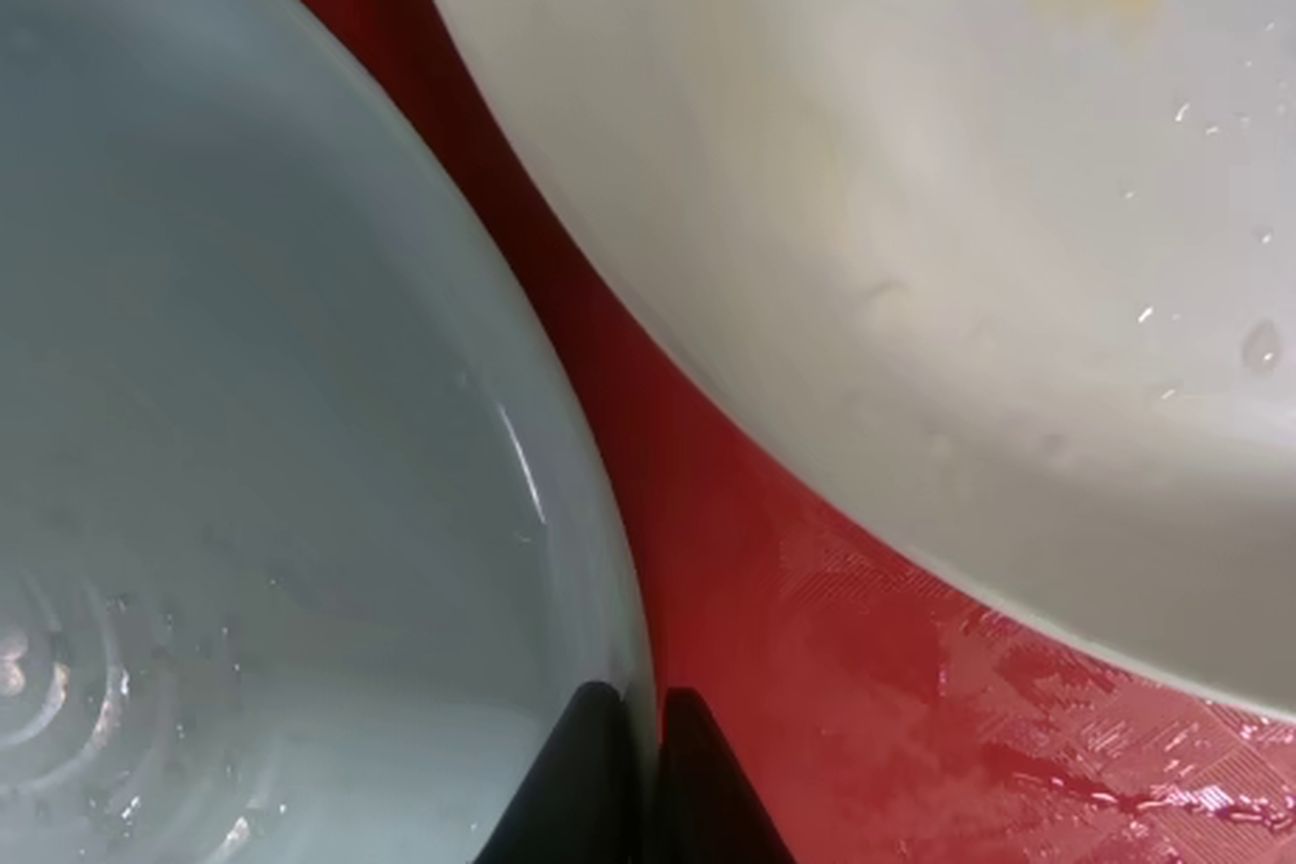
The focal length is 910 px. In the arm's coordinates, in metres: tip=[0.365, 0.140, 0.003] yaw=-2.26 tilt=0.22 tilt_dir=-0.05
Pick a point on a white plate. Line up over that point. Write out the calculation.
White plate: at (1011, 234)
Going straight down, the gripper lands at: (647, 679)
Error right in the picture ≈ 0.034 m
Error up in the picture ≈ 0.051 m
Picture right, in the arm's axes = (cos(yaw), sin(yaw)) = (cos(-2.26), sin(-2.26)) = (-0.636, -0.772)
Picture up, in the arm's axes = (-sin(yaw), cos(yaw)) = (0.772, -0.636)
Move = error right * picture right + error up * picture up = 0.034 * (-0.636, -0.772) + 0.051 * (0.772, -0.636) = (0.018, -0.059) m
Target = tip + move = (0.365, 0.140) + (0.018, -0.059) = (0.383, 0.081) m
Length of the move = sqrt(0.018^2 + (-0.059)^2) = 0.062 m
Lined up before the move (within 0.02 m)? 0.062 >= 0.02, so no
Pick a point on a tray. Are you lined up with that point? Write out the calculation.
Tray: at (871, 655)
Going straight down, the gripper lands at: (647, 679)
Error right in the picture ≈ 0.025 m
Error up in the picture ≈ 0.005 m
Picture right, in the arm's axes = (cos(yaw), sin(yaw)) = (cos(-2.26), sin(-2.26)) = (-0.636, -0.772)
Picture up, in the arm's axes = (-sin(yaw), cos(yaw)) = (0.772, -0.636)
Move = error right * picture right + error up * picture up = 0.025 * (-0.636, -0.772) + 0.005 * (0.772, -0.636) = (-0.012, -0.022) m
Target = tip + move = (0.365, 0.140) + (-0.012, -0.022) = (0.353, 0.118) m
Length of the move = sqrt((-0.012)^2 + (-0.022)^2) = 0.025 m
Lined up (within 0.02 m)? 0.025 >= 0.02, so no
